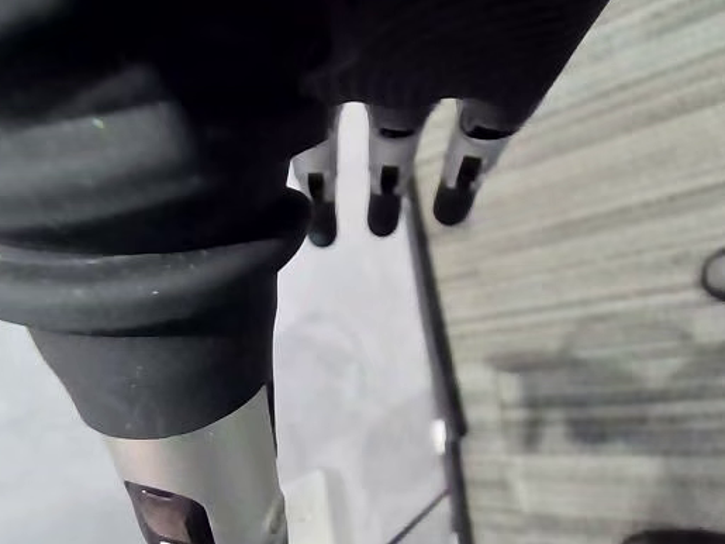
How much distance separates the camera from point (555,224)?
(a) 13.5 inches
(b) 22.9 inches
(b) 22.9 inches
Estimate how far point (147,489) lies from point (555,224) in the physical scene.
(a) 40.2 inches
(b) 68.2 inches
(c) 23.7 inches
(c) 23.7 inches
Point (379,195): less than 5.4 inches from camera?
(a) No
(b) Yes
(a) No
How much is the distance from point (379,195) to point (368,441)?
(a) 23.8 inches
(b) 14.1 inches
(b) 14.1 inches
